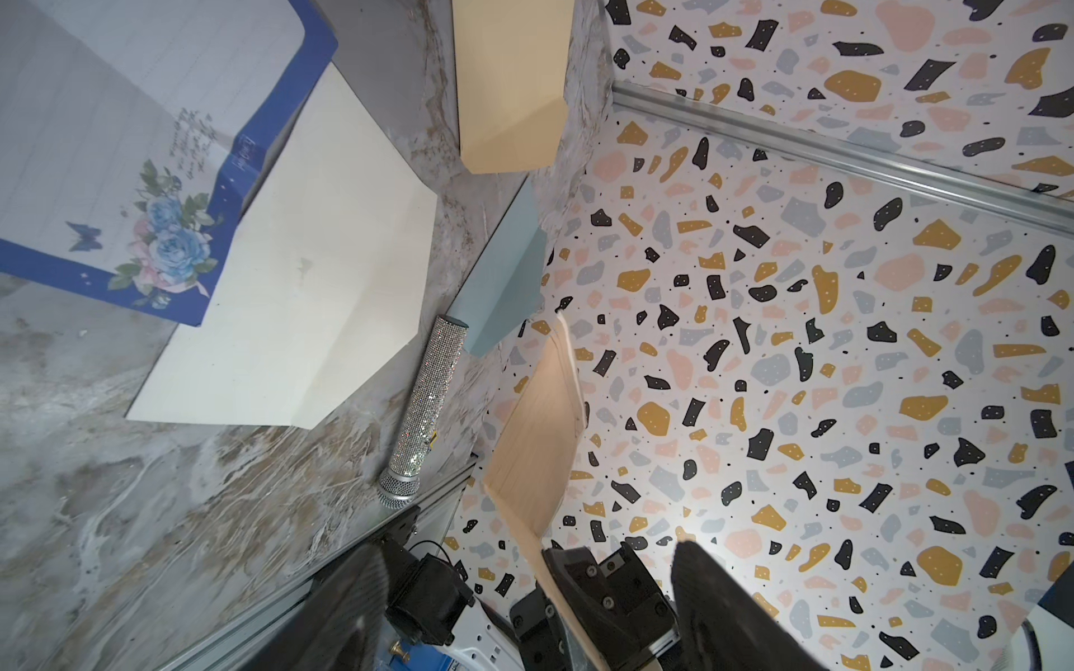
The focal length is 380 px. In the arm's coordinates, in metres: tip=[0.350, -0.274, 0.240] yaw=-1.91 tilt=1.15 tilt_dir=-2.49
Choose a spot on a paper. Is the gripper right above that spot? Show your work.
Paper: pixel (315, 311)
Spot straight below the gripper: (74, 269)
Offset right in the image ≈ 0.070 m
Offset up in the image ≈ -0.114 m
Image right, in the arm's axes = (cos(yaw), sin(yaw)) = (cos(-1.91), sin(-1.91)) = (-0.333, -0.943)
Image up, in the arm's axes = (-sin(yaw), cos(yaw)) = (0.943, -0.333)
Move = offset right · image right + offset up · image up = 0.070 · (-0.333, -0.943) + (-0.114) · (0.943, -0.333) = (-0.131, -0.028) m
Goal = tip + move = (0.350, -0.274) + (-0.131, -0.028) = (0.219, -0.302) m
Distance to move = √((-0.131)² + (-0.028)²) = 0.134 m
Lined up (within 0.02 m)? 0.134 ≥ 0.02, so no
